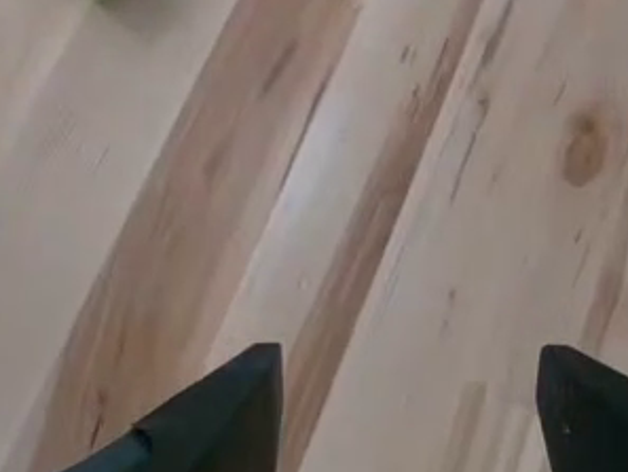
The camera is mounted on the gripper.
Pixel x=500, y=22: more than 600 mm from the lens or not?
no
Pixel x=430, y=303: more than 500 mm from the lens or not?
no
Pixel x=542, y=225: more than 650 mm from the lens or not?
no
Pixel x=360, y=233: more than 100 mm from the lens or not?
yes
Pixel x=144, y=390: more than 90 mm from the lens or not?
yes
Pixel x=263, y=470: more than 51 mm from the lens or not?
yes
